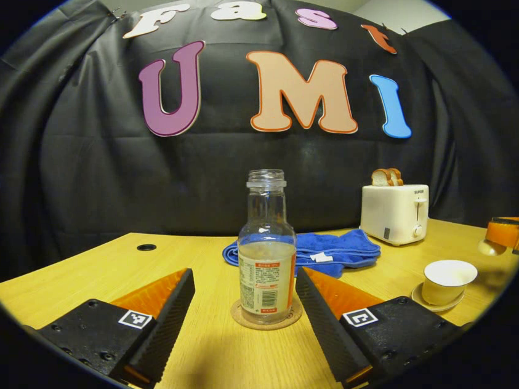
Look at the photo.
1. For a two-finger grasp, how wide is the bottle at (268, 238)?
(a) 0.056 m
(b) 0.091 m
(a) 0.056 m
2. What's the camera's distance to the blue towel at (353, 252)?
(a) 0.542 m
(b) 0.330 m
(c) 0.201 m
(b) 0.330 m
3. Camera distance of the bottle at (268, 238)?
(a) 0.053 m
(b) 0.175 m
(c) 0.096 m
(b) 0.175 m
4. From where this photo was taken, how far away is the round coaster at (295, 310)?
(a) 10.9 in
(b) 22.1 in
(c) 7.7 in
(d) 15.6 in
(c) 7.7 in
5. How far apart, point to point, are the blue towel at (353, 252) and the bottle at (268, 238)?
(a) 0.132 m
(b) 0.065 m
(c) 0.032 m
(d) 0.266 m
(d) 0.266 m
